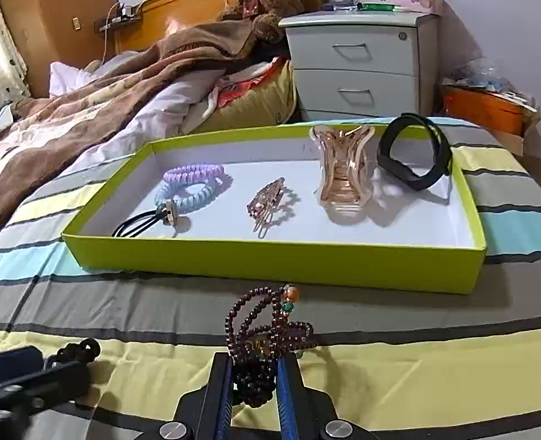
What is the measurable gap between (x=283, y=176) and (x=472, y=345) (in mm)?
196

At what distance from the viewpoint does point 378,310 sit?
6.67 inches

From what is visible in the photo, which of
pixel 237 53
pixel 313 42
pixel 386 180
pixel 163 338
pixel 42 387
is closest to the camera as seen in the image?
pixel 42 387

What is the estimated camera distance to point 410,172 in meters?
0.24

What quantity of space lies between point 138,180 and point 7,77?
8.801 feet

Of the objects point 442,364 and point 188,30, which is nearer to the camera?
point 442,364

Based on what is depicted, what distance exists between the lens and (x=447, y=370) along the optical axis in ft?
0.44

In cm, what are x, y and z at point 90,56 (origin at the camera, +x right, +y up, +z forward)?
(-110.6, 109.7, 180.8)

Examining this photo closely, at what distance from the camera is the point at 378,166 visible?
0.911ft

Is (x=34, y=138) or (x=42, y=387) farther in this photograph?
(x=34, y=138)

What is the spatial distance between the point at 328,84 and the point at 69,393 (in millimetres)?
1015

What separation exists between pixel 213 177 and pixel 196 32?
1.01 metres

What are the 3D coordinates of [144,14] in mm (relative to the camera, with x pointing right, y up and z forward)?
(-706, 1249, 1676)

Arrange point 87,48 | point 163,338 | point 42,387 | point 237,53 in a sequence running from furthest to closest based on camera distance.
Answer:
point 87,48
point 237,53
point 163,338
point 42,387

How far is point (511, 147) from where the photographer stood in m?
0.89

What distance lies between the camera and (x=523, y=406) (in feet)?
0.35

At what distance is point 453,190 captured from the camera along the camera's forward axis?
21.4cm

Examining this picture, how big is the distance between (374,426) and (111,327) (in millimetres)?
161

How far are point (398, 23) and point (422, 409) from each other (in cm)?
90.4

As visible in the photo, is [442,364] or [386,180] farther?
[386,180]

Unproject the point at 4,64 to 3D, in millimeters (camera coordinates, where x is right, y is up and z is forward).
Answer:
(-1949, 1303, 1834)

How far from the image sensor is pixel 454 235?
0.20 m

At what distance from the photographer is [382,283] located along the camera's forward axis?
175 millimetres
